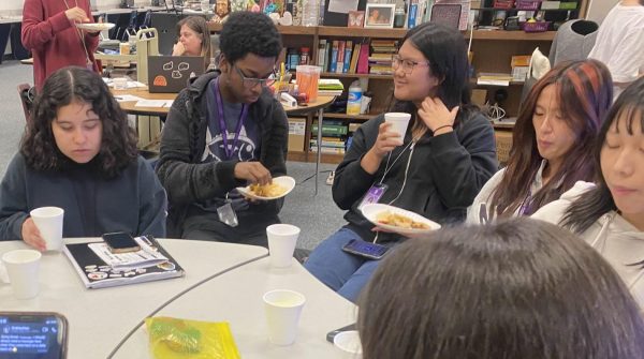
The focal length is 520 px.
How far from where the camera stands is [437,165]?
73.2 inches

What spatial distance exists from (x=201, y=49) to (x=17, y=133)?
2.19 meters

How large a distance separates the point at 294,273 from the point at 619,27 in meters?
3.14

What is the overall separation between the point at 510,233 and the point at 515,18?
4418 millimetres

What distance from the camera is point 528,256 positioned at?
464 millimetres

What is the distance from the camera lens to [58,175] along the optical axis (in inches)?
63.9

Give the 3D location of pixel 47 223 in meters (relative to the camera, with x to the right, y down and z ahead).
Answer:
(-0.68, 0.11, 1.29)

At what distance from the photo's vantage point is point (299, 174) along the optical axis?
4.44 metres

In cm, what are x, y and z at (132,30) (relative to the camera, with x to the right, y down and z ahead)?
(-320, -252, 885)

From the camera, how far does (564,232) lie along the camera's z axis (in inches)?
20.0

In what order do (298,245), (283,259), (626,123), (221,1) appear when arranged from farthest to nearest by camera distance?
(221,1) > (298,245) > (283,259) > (626,123)

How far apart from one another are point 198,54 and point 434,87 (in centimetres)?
268

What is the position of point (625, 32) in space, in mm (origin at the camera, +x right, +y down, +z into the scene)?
(1964, -952, 3398)

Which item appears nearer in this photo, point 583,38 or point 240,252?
point 240,252

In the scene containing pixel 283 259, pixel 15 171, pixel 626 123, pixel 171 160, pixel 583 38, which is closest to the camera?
pixel 626 123

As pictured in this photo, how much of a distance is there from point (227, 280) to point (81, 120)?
73 cm

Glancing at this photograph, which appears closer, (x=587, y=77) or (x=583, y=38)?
(x=587, y=77)

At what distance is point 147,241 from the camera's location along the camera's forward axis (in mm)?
1438

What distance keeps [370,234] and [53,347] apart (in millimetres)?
1225

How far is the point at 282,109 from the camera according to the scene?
2.18 m

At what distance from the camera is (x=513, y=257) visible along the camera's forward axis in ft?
1.52

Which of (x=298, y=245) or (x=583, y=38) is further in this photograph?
(x=583, y=38)

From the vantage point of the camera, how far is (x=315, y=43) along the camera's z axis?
4570 mm
